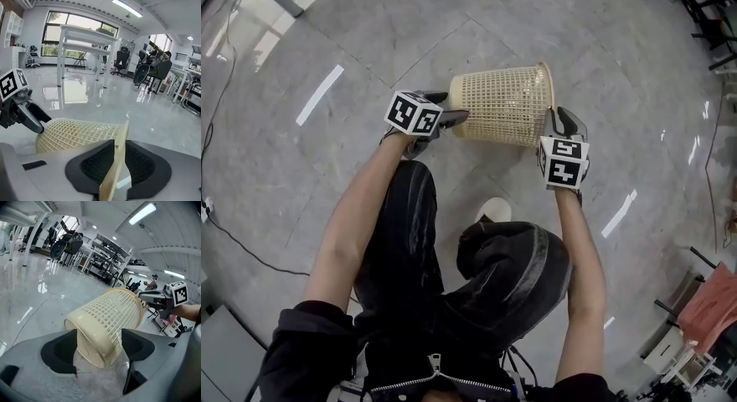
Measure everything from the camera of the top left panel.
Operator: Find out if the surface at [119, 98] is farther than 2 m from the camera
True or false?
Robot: False
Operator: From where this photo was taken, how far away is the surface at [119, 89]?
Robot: Approximately 1.38 m
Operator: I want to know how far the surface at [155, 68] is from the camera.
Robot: Approximately 1.24 m
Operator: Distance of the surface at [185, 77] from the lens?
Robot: Approximately 0.97 m
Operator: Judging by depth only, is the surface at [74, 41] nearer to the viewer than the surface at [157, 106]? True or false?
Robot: False
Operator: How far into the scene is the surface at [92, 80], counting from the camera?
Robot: Approximately 1.67 m
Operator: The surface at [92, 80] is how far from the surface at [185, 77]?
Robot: Approximately 2.00 m
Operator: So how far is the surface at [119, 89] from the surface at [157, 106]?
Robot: Approximately 0.72 m
